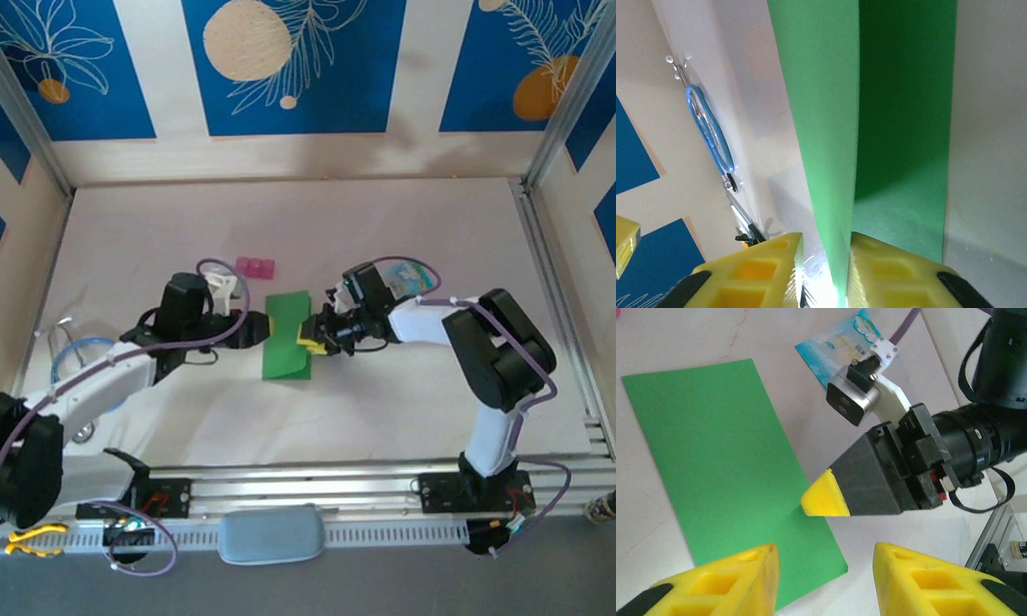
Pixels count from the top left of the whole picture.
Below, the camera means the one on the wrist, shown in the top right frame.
Measure how far the sheet at (828, 128) sits above or below the gripper's centerline in the wrist view.
3.4 cm up
How much distance separates the camera from the sheet at (828, 128)?
10.8 cm
